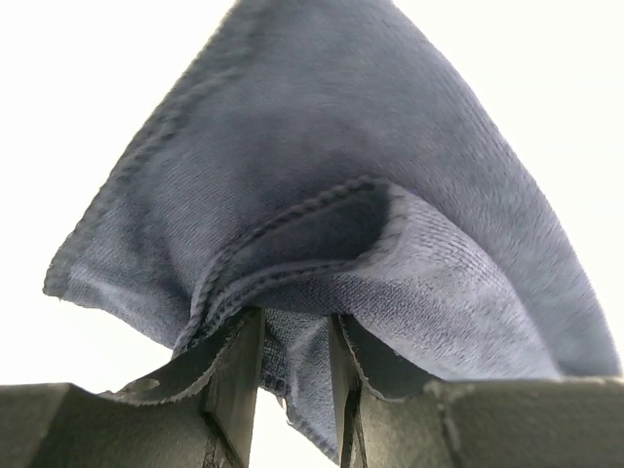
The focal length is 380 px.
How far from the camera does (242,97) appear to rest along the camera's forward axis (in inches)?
4.20

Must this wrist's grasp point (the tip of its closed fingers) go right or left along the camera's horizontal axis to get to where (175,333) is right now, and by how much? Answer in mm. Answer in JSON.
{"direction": "left", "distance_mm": 46}

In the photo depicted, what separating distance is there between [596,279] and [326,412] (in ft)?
0.445

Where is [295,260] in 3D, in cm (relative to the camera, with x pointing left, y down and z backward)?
(0.8, 0.9, -13.7)

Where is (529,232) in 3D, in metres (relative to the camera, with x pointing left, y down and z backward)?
(-0.080, -0.002, -0.143)

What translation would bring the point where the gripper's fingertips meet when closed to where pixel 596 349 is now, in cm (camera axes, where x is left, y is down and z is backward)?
(-15.0, 3.3, -4.4)

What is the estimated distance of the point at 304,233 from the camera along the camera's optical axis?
0.131m

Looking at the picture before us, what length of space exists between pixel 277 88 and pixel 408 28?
38 millimetres

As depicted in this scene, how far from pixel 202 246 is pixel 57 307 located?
6.8 centimetres

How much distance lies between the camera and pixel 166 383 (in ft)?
0.229

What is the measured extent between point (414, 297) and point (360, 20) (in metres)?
0.098

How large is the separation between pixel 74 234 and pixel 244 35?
0.083 m

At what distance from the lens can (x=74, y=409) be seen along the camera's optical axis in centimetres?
3.4

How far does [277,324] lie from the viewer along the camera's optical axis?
14.8 centimetres

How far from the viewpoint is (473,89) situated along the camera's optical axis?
108 millimetres

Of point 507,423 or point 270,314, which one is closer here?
point 507,423

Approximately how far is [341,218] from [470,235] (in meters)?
0.050

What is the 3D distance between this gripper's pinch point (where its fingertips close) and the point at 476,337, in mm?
83

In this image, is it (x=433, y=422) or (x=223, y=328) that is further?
(x=223, y=328)

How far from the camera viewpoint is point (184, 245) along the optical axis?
13.3 centimetres

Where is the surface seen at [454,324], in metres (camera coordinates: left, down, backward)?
(-0.057, 0.037, -0.159)

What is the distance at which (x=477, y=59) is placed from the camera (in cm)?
9.9

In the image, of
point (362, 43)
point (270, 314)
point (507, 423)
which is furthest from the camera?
point (270, 314)

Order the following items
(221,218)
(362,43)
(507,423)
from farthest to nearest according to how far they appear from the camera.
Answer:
1. (221,218)
2. (362,43)
3. (507,423)

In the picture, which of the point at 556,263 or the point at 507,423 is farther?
the point at 556,263

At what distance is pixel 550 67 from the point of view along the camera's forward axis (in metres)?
0.101

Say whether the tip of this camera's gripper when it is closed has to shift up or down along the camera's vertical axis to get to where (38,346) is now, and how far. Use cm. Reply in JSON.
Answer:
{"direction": "down", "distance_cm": 2.3}
